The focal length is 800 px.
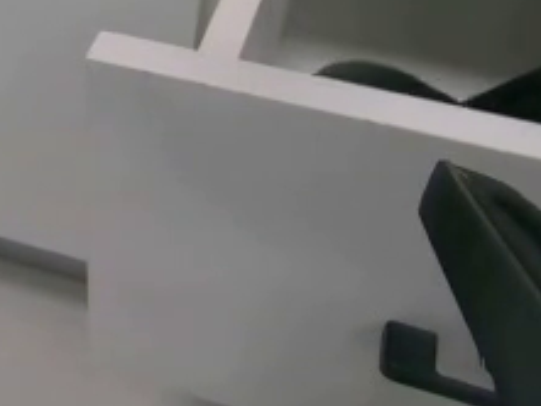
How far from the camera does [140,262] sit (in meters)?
0.368

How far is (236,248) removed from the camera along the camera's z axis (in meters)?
0.348

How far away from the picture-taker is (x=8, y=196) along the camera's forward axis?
29.33 inches

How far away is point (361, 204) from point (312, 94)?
0.050 metres

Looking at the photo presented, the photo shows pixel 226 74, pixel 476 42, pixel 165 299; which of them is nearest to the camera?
pixel 226 74

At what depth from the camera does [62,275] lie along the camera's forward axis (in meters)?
0.900

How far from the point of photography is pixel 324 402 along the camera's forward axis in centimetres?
42.6

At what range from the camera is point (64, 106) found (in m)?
0.645

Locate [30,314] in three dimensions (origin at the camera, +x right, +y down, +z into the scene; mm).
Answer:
(-267, 125, 862)

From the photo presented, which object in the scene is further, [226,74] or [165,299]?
[165,299]

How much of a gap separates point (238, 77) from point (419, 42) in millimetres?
331

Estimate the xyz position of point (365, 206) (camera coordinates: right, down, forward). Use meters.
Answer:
(0.033, 0.002, 0.316)

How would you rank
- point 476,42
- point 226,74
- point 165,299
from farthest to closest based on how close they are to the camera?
point 476,42
point 165,299
point 226,74

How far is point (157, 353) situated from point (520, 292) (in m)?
0.330

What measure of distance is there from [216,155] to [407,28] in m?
0.331

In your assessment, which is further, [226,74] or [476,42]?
[476,42]

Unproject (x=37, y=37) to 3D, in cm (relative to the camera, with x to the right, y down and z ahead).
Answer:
(-17.7, -12.8, 59.5)

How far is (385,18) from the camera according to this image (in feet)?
1.989

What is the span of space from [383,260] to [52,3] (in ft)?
1.153

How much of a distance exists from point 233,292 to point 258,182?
74mm

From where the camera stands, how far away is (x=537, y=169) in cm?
28.9

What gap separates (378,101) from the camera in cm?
29.0
